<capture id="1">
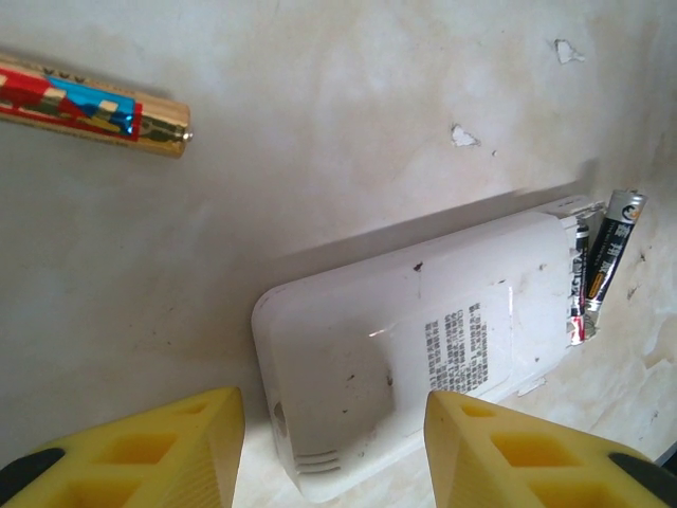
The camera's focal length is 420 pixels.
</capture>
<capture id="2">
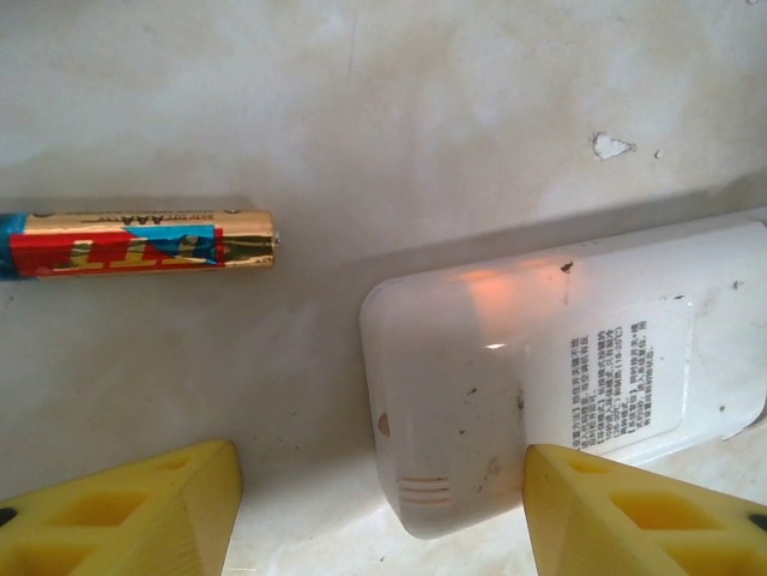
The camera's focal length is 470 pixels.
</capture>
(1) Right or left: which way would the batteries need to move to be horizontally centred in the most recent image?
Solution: Right.
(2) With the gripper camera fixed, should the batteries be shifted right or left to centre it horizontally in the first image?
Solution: Left.
